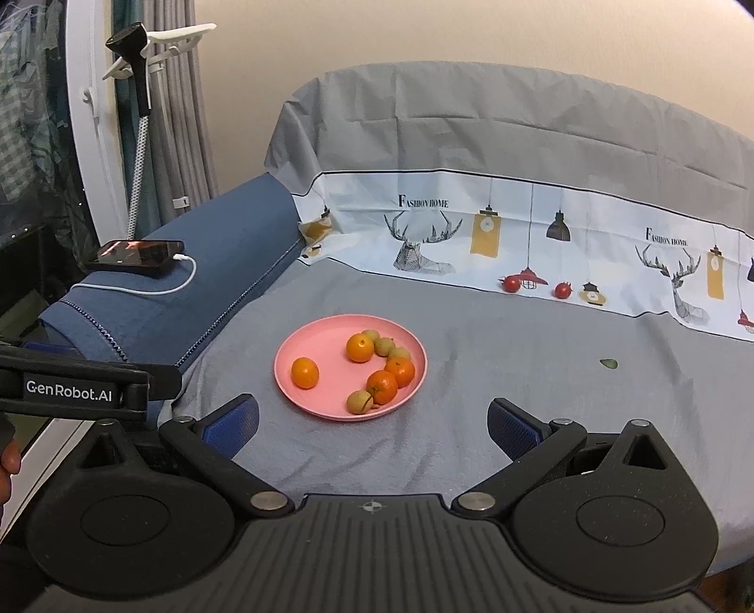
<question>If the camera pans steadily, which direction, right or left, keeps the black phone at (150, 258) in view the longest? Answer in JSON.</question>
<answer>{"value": "left"}</answer>
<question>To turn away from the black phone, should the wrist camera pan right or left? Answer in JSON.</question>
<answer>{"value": "right"}</answer>
